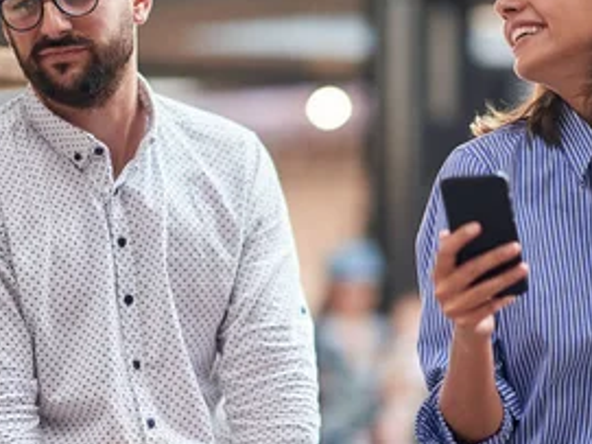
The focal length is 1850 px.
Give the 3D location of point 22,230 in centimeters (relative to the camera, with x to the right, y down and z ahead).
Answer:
(-35, 1, 238)

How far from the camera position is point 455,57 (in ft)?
32.2

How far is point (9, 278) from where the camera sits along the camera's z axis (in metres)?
2.36

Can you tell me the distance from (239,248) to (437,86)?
7397 millimetres

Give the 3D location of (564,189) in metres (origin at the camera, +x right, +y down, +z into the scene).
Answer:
(0.32, -0.04, 2.21)

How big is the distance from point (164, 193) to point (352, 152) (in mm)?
14371

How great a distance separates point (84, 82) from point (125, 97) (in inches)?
4.5

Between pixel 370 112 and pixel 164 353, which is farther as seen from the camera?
pixel 370 112

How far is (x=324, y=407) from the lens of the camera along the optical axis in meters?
7.82

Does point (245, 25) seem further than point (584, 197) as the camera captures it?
Yes

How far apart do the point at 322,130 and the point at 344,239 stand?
106 cm

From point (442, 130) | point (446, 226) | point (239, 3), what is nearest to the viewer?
point (446, 226)

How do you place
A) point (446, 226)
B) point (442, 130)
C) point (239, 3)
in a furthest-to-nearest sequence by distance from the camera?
point (239, 3), point (442, 130), point (446, 226)

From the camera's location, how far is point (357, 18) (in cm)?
1382

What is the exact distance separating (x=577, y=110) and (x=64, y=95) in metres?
0.65

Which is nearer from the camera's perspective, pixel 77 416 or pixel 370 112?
pixel 77 416

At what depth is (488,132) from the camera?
2.32m

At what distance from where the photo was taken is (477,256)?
2032 mm

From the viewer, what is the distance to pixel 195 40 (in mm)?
14653

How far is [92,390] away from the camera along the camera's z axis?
2.34 metres

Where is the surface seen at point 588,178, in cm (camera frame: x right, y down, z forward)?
(35, -5, 221)

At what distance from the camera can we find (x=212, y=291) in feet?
8.06

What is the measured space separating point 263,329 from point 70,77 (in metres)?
0.42
